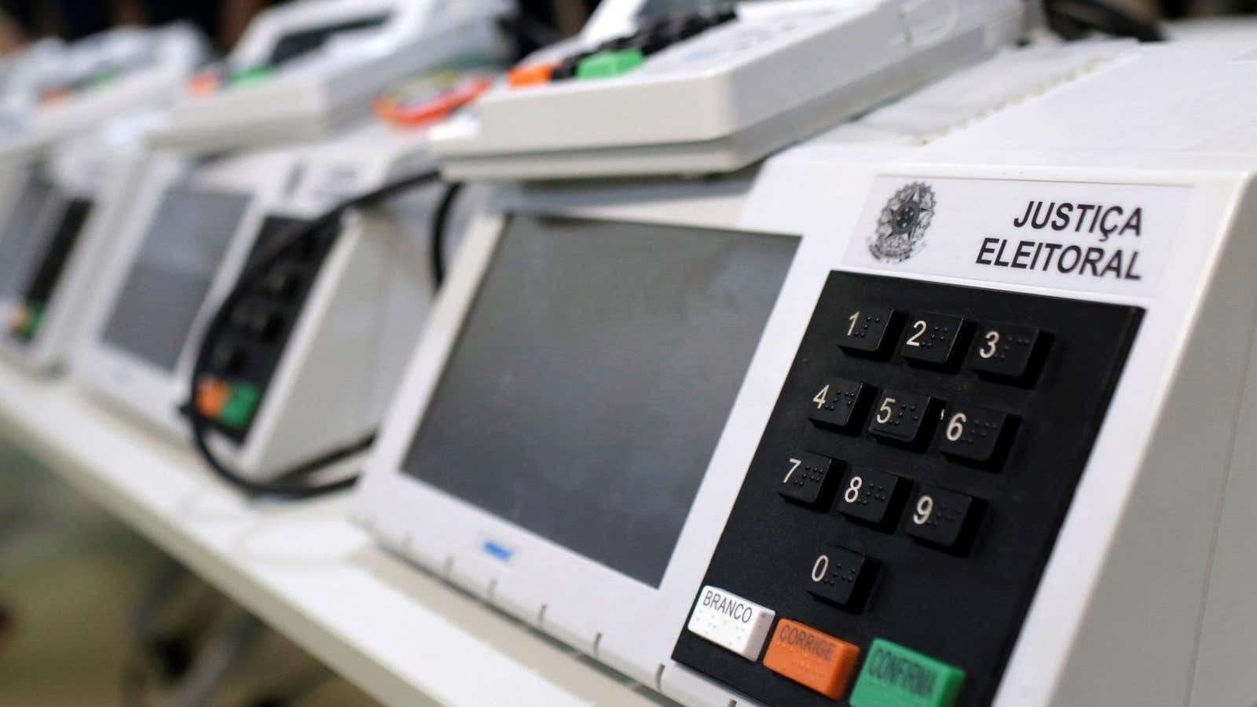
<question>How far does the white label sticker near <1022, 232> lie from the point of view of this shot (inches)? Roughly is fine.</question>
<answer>22 in</answer>
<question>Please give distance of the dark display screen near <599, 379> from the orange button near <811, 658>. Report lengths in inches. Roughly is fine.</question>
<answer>7 in</answer>
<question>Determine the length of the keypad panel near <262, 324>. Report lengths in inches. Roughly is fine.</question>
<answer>5 in</answer>
